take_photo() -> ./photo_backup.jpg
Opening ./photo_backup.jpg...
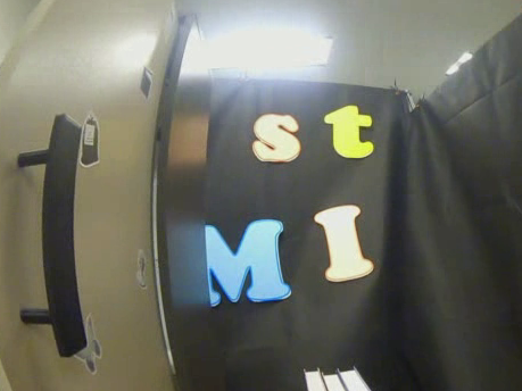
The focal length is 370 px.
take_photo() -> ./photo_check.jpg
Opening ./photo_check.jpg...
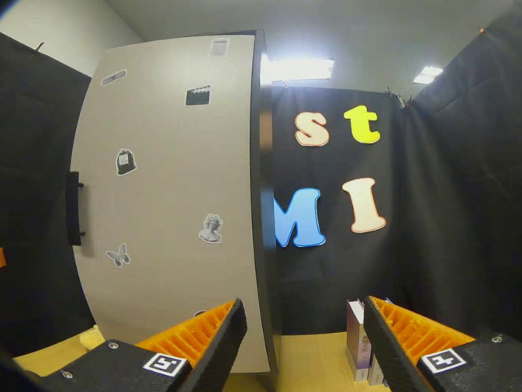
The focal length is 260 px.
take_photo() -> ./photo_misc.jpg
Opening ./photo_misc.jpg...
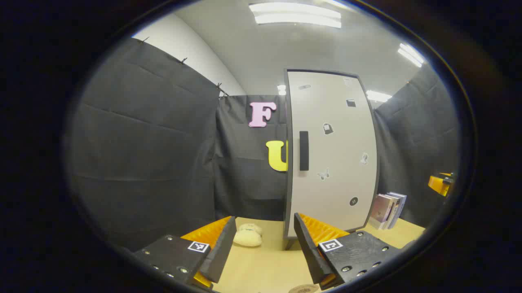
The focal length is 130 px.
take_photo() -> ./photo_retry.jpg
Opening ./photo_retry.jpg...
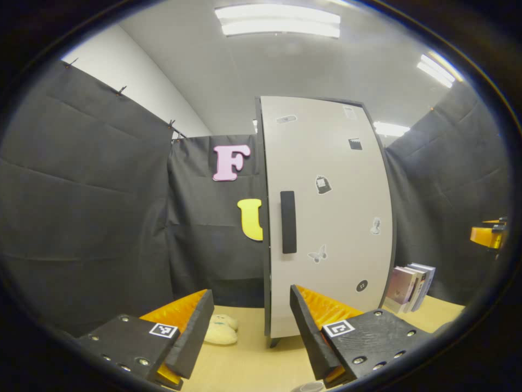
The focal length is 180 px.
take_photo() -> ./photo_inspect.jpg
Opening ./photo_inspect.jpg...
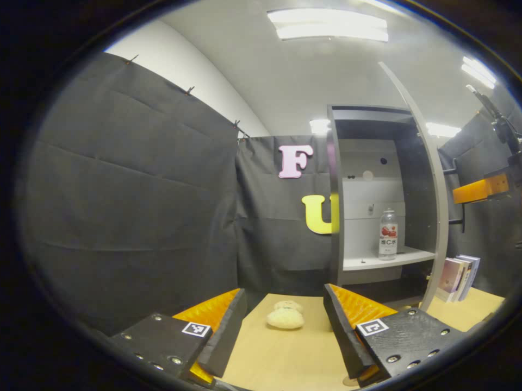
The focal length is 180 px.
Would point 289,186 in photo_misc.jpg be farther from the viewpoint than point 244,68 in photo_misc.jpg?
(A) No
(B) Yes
A
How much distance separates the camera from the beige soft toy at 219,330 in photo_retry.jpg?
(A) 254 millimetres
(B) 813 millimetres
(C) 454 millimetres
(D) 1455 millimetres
C
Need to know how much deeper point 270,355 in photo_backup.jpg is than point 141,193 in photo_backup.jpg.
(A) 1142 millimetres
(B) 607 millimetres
B
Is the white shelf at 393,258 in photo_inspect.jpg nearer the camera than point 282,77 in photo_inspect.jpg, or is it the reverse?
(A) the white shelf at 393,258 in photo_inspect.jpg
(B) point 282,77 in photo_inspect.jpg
A
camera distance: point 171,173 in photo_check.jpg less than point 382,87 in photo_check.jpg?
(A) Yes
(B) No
A
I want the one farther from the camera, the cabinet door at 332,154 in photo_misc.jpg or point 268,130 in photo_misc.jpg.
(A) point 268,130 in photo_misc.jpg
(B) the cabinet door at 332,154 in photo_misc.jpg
A
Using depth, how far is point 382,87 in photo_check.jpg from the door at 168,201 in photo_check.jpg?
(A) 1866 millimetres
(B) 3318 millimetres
B
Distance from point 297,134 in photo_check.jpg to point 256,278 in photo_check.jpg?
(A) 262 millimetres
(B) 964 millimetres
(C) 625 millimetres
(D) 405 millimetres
B
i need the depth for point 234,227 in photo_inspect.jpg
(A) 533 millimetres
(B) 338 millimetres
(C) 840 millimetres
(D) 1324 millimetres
D
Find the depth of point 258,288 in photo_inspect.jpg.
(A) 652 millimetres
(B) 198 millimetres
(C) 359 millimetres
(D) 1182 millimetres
D
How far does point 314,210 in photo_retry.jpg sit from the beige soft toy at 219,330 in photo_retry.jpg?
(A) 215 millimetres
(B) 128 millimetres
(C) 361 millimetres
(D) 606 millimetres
D
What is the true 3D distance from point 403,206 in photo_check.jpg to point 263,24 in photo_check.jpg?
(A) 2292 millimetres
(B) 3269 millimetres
A
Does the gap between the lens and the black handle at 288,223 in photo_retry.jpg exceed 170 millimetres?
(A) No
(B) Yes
B
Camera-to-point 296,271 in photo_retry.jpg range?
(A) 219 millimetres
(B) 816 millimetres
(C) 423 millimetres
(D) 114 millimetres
C
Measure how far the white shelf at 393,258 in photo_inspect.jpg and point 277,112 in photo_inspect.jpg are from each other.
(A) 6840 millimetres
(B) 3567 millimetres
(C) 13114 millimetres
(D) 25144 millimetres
B
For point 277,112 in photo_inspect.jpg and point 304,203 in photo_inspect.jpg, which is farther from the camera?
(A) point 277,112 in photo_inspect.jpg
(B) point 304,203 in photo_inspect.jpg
A
